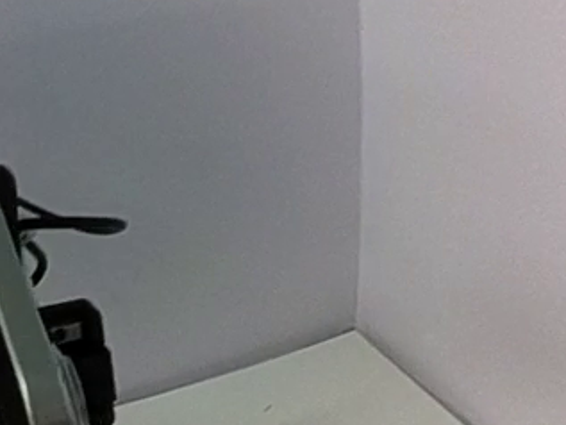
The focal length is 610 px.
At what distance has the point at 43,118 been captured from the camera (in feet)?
2.008

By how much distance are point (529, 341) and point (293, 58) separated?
0.435 m

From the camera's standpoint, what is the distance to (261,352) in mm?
888

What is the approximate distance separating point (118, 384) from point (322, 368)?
281mm

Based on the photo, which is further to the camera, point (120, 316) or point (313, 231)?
point (313, 231)

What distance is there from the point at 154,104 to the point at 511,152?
0.393m

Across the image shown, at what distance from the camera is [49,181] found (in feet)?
2.095

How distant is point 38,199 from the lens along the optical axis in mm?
640

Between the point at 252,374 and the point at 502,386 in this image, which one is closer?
the point at 502,386

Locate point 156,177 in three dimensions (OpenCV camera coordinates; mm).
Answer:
(-148, -41, 706)

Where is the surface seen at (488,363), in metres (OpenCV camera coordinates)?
(0.251, 0.181, 0.704)

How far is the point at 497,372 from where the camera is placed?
68.9 cm

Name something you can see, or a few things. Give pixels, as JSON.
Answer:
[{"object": "phone", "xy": [29, 406]}]

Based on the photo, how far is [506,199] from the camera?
0.630 meters

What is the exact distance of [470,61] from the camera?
0.628 m

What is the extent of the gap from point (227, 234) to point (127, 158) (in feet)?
0.573

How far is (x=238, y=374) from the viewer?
837 millimetres

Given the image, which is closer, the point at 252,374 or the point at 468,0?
the point at 468,0
